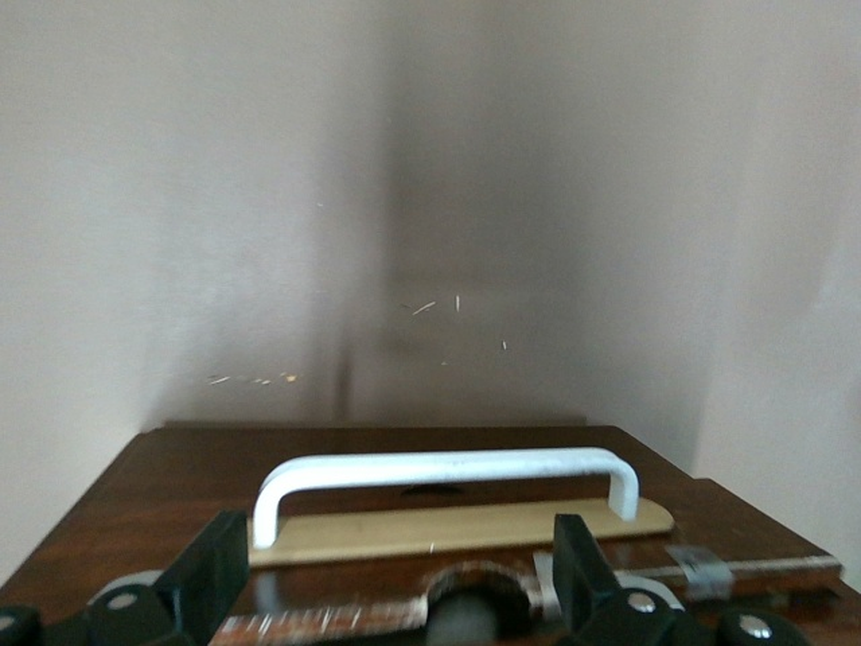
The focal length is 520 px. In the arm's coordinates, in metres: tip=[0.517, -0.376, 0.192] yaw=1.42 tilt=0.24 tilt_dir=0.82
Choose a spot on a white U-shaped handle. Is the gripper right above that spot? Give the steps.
White U-shaped handle: at (366, 470)
Going straight down, the gripper lands at: (386, 462)
Error right in the image ~ -0.008 m
Error up in the image ~ -0.002 m
Image right, in the arm's axes = (cos(yaw), sin(yaw)) = (cos(1.42), sin(1.42)) = (0.150, 0.989)
Image up, in the arm's axes = (-sin(yaw), cos(yaw)) = (-0.989, 0.150)
Move = error right * image right + error up * image up = -0.008 * (0.150, 0.989) + (-0.002) * (-0.989, 0.150) = (0.001, -0.008) m
Target = tip + move = (0.517, -0.376) + (0.001, -0.008) = (0.518, -0.384) m
Distance to move = sqrt(0.001**2 + (-0.008)**2) = 0.008 m
Lined up (within 0.02 m)? 0.008 < 0.02, so yes
